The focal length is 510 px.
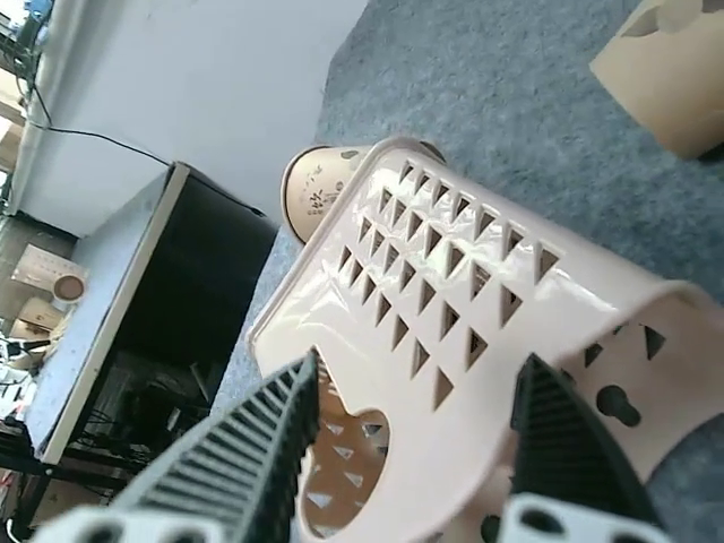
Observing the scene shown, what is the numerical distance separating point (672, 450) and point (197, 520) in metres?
0.140

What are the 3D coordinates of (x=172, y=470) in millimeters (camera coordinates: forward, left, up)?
(87, 30, -34)

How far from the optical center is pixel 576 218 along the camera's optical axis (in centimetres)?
20.8

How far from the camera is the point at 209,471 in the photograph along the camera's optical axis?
0.285 feet

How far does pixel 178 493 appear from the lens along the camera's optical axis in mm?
82

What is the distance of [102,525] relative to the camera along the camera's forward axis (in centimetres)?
7.2

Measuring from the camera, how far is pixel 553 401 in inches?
3.97

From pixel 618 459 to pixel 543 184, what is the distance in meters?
0.163

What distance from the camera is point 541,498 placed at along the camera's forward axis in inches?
3.03

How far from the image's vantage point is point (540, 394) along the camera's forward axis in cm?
10.3

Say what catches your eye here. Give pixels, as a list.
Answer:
- dark cabinet (147, 306)
- basket wall (475, 283)

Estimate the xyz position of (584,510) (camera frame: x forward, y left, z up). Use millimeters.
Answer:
(75, -34, -35)

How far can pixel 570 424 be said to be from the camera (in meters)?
0.094

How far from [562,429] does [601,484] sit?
1.4cm
